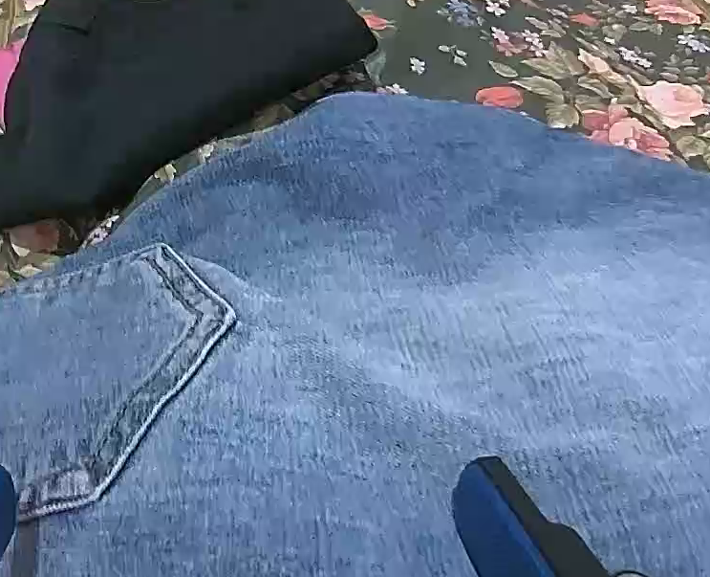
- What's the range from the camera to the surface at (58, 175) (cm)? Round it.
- Roughly 28 centimeters.
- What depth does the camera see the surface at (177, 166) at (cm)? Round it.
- Roughly 28 centimeters.
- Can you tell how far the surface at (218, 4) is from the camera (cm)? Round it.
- Roughly 35 centimeters.
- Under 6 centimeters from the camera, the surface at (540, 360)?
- No.
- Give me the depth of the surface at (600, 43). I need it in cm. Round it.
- Roughly 39 centimeters.
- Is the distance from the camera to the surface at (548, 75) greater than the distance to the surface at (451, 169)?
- Yes.
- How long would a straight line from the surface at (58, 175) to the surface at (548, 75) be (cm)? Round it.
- Roughly 30 centimeters.
